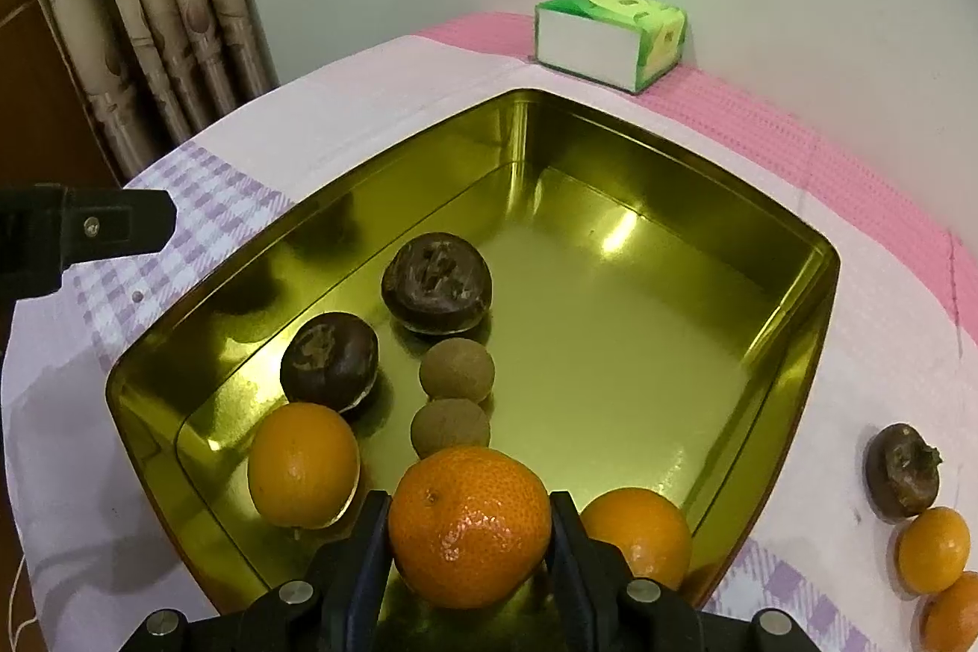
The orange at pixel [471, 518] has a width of 3.7 cm.
